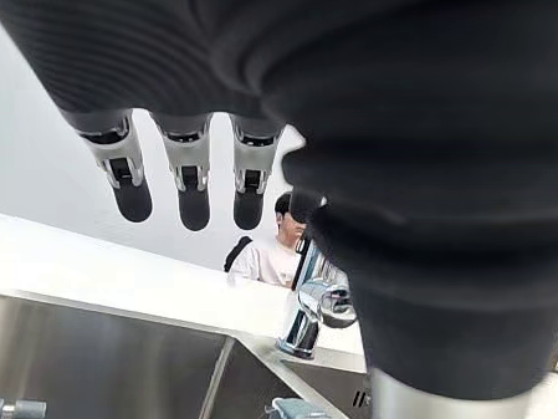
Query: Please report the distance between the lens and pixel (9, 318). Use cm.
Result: 29.3 cm
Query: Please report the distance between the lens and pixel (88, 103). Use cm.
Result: 9.2 cm
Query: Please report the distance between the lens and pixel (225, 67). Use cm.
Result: 7.2 cm
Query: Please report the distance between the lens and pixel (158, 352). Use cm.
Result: 34.7 cm
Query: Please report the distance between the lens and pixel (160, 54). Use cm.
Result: 7.6 cm
